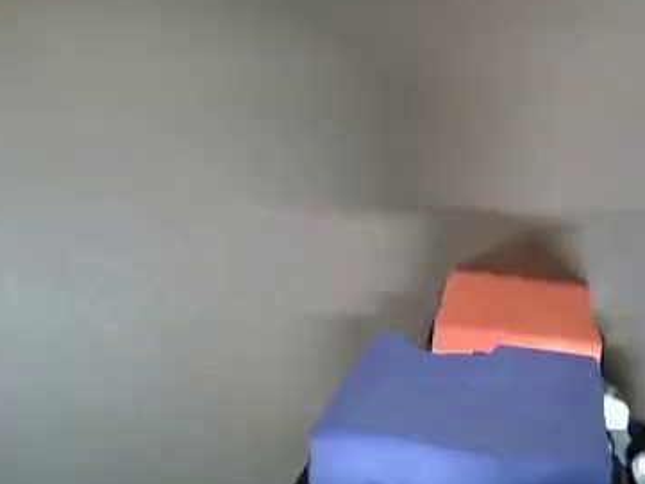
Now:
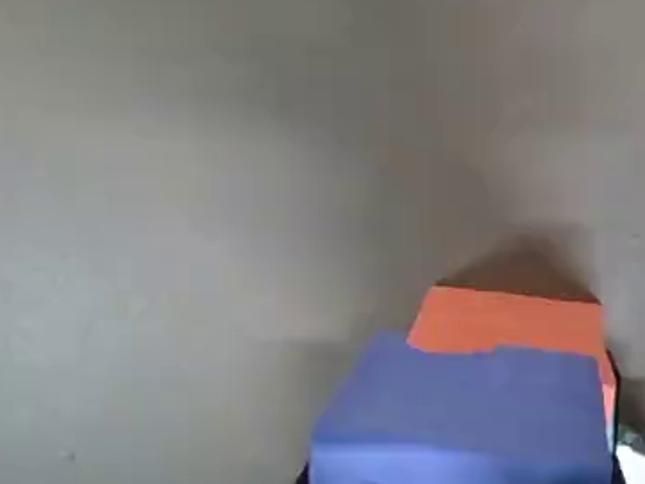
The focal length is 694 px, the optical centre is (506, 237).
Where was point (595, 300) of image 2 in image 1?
[584, 282]
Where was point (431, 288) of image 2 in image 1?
[449, 272]
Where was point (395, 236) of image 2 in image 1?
[418, 228]
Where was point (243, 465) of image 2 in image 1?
[282, 427]
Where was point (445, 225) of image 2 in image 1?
[460, 219]
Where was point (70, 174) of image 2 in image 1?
[138, 177]
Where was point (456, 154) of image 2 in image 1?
[470, 160]
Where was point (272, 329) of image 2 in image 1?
[311, 308]
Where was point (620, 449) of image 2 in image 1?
[607, 399]
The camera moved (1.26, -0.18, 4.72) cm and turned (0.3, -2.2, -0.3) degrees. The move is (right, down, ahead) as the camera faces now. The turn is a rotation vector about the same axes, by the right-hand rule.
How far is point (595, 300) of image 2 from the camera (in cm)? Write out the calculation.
Match in image 1: (584, 282)
Lens distortion: small
Without the rotation = (584, 282) rotated by (-0.3, 2.2, 0.3) degrees = (611, 286)
Disparity in x = 611 - 595 = 16 px
Pixels from centre = 611 - 506 = 105 px
Depth = (focal length × move right - pixels from centre × move ahead) / disparity = (694 × 1.26 - 105 × 4.72) / 16 = (874.44 - 495.6) / 16 = 378.84 / 16 = 23.7 cm
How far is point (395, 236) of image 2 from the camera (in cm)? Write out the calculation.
Match in image 1: (418, 228)
Lens distortion: small
Without the rotation = (418, 228) rotated by (-0.3, 2.2, 0.3) degrees = (445, 231)
Disparity in x = 445 - 395 = 50 px
Pixels from centre = 445 - 506 = -61 px
Depth = (focal length × move right - pixels from centre × move ahead) / disparity = (694 × 1.26 - (-61) × 4.72) / 50 = (874.44 - (-287.92)) / 50 = 1162.36 / 50 = 23.2 cm
